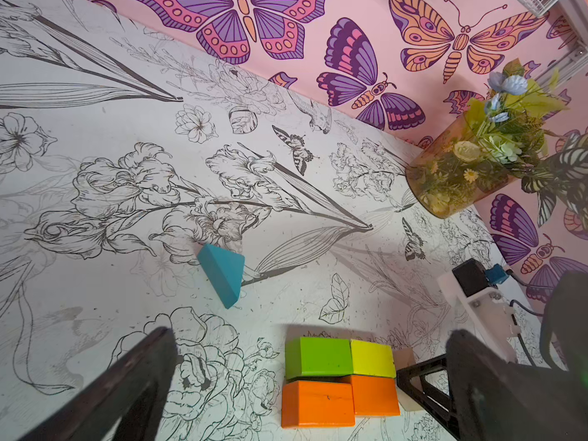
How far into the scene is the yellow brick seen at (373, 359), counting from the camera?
about 29.9 cm
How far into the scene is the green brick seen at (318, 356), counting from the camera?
about 26.7 cm
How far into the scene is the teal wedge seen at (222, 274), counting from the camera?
about 26.0 cm
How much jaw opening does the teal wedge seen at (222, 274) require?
about 3.9 cm
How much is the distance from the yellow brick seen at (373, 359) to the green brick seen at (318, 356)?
about 7.0 cm
